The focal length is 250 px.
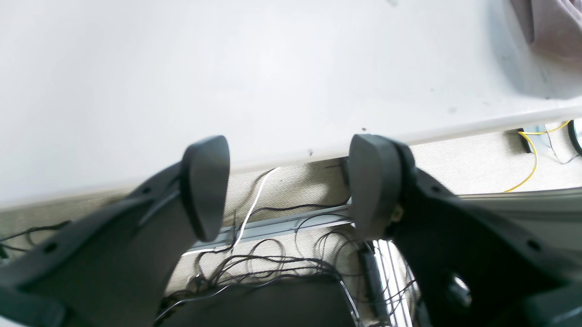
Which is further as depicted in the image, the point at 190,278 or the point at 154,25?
the point at 190,278

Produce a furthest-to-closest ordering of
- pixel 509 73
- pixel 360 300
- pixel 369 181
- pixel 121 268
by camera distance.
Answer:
pixel 360 300 → pixel 509 73 → pixel 369 181 → pixel 121 268

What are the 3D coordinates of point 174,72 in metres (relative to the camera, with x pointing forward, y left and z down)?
(0.176, 0.087, -0.067)

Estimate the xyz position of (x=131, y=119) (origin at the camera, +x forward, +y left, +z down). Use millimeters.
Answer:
(175, 117, -34)

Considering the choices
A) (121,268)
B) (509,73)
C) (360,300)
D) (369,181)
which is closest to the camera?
(121,268)

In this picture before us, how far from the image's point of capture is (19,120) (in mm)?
186

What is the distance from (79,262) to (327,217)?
0.818 metres

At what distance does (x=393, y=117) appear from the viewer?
15.8 centimetres

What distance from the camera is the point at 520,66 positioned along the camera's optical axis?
0.155 m

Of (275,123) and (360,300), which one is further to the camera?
(360,300)

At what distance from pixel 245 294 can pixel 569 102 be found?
685 mm

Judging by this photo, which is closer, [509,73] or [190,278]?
[509,73]

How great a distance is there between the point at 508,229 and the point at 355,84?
128mm

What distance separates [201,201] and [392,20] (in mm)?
170

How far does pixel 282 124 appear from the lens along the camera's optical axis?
0.536 ft

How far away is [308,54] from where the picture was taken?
16.9 cm

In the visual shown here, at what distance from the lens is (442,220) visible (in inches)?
2.63

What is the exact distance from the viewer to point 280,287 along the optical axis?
67.8 cm

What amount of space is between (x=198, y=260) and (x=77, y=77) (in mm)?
820

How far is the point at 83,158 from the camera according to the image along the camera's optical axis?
175mm

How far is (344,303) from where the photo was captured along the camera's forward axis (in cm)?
56.5

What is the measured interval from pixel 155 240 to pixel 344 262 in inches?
33.42

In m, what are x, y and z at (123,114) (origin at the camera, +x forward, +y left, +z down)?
(0.176, 0.124, -0.037)
